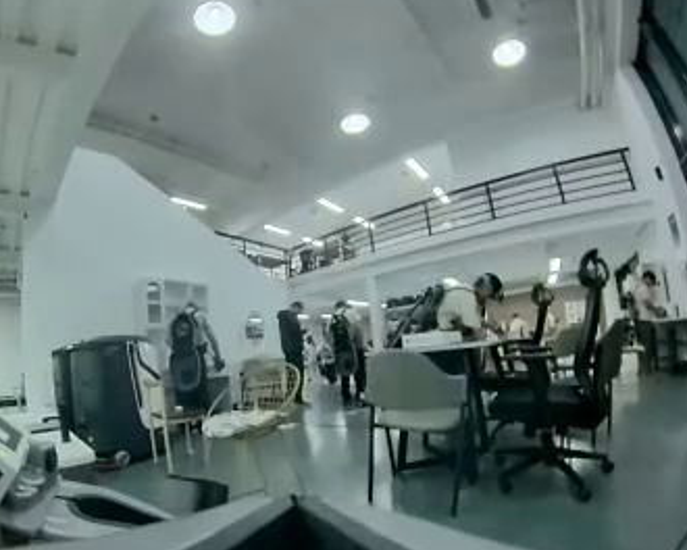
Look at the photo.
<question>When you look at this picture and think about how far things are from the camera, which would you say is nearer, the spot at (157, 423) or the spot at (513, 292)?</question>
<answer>The spot at (157, 423), it seems.</answer>
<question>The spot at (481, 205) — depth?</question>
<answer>That's 5.57m.</answer>
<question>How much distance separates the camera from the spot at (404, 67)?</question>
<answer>The camera is 5.13m from the spot at (404, 67).</answer>
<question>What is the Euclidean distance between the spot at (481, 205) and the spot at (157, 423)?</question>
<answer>Roughly 5.81m.</answer>
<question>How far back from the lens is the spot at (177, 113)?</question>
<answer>It's roughly 5.23m from the lens.</answer>
